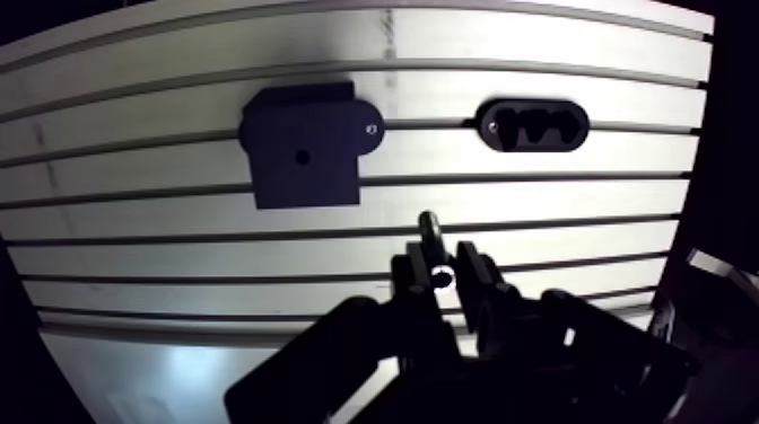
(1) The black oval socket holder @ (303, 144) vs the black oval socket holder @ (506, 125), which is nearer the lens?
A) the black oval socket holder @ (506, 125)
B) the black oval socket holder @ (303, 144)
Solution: B) the black oval socket holder @ (303, 144)
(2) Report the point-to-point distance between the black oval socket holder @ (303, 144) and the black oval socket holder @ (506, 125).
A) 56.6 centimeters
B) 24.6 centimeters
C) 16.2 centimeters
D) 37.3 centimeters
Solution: C) 16.2 centimeters
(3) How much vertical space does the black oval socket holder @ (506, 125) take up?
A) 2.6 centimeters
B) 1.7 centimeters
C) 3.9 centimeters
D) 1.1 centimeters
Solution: C) 3.9 centimeters
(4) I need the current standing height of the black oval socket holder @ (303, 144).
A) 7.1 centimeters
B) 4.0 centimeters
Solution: A) 7.1 centimeters
